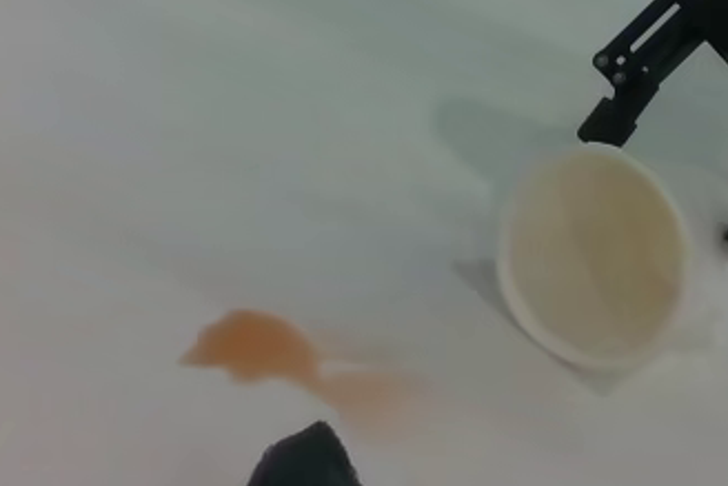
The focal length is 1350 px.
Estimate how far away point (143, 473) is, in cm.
35.1
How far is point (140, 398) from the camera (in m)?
0.374
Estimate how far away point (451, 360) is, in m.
0.428
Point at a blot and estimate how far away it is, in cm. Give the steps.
Pixel: (256, 347)
Opposite edges: (204, 331), (404, 403)
Apparent size = √((404 - 204)² + (403 - 331)²) = 213 px
Actual size ≈ 6.4 cm
Depth = focal length · actual size / apparent size = 1350 · 6.4 / 213 = 40.6 cm
